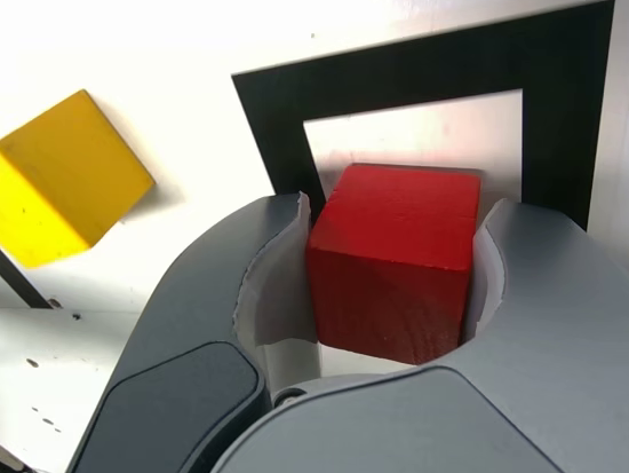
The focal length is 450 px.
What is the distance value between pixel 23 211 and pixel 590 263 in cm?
15.2

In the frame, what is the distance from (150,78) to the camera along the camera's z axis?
142 millimetres

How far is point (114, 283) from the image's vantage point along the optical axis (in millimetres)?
223

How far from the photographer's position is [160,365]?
72 mm

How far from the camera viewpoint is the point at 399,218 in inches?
4.48

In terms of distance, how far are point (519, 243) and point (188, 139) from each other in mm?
112

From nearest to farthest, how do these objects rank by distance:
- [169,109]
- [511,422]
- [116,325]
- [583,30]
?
[511,422], [583,30], [169,109], [116,325]

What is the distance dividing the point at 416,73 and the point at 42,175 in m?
0.113

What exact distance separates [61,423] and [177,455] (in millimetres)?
418

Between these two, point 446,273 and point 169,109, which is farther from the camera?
point 169,109

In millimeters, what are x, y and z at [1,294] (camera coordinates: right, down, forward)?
(-190, 35, 265)

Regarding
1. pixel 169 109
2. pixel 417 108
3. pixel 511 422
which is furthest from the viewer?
pixel 169 109

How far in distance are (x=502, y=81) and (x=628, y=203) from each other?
52mm

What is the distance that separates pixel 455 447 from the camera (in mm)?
53

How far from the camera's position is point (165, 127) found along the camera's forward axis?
0.153 metres

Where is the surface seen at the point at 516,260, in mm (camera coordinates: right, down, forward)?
(38, 5, 84)

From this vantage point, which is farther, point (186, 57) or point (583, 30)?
point (186, 57)

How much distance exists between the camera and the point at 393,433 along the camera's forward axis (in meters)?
0.055

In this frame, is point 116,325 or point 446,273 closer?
point 446,273

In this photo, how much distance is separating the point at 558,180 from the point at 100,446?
128 mm

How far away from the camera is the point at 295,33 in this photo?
121 millimetres

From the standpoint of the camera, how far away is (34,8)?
0.137 m

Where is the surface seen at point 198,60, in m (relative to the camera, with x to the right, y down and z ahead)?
(-0.035, -0.053, 0.134)
